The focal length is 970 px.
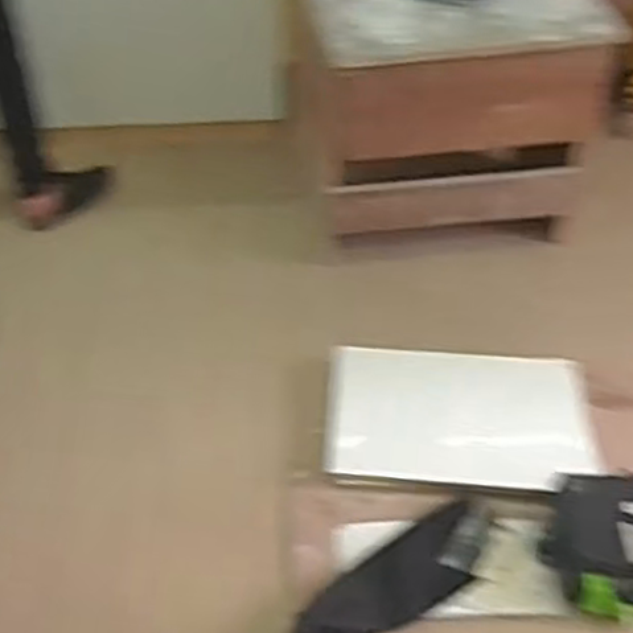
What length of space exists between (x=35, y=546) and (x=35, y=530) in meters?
0.04

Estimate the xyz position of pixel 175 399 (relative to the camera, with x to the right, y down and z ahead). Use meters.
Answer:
(-0.328, 0.190, 2.194)

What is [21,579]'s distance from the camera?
1733 mm

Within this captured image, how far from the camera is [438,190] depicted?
2.42m

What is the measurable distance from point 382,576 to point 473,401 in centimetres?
40.9

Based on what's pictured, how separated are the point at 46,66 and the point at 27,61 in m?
0.05

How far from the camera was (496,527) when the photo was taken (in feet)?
6.14

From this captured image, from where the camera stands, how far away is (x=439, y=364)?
2.05 metres

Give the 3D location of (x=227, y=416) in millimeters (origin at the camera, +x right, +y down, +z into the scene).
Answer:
(-201, 222, 2136)

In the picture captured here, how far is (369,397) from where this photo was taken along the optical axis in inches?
78.69

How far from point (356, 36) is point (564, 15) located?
0.55 meters

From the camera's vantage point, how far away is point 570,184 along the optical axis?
243.1cm

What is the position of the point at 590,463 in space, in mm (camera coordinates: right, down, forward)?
(516, 280, 1926)

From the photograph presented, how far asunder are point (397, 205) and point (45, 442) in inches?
39.98

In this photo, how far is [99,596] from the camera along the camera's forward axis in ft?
5.70

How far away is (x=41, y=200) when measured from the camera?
2.61 meters

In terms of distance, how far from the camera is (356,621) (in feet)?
5.63
